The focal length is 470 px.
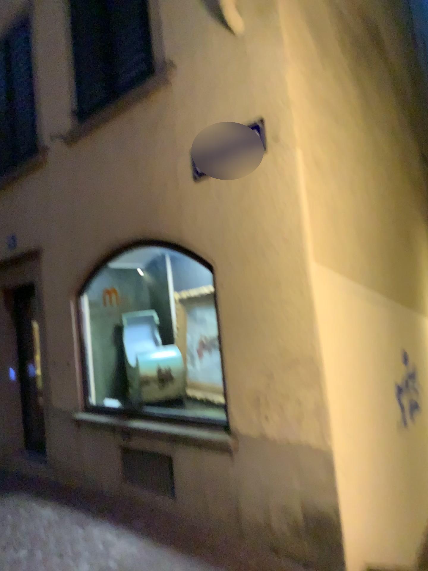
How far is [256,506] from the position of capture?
9.43ft

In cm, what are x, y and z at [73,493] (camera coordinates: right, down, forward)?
(-118, 181, 399)

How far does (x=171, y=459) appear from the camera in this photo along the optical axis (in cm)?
348

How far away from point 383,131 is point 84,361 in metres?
3.56

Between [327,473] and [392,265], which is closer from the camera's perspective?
[327,473]

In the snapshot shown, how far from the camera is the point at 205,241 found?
3158 mm

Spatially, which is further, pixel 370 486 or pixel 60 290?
pixel 60 290

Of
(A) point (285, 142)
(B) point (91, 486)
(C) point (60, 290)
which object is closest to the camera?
(A) point (285, 142)

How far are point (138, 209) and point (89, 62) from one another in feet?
4.65

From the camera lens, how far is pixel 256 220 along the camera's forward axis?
2854 mm

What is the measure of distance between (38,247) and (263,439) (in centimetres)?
293

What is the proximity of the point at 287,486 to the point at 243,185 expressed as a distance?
5.93 feet

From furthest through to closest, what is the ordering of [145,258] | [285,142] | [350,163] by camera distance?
[145,258], [350,163], [285,142]

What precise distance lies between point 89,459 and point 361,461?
96.0 inches

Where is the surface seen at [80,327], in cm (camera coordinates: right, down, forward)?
(-127, 46, 449)

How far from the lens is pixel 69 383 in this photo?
453 centimetres

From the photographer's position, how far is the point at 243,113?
2906 millimetres

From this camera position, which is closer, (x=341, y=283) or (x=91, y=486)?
(x=341, y=283)

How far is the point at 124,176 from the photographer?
3.83m

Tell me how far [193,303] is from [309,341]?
194 cm

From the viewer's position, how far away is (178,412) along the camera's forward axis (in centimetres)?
350

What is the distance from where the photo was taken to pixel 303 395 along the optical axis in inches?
104

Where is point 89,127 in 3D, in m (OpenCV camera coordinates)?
(-1.09, -1.34, 4.14)
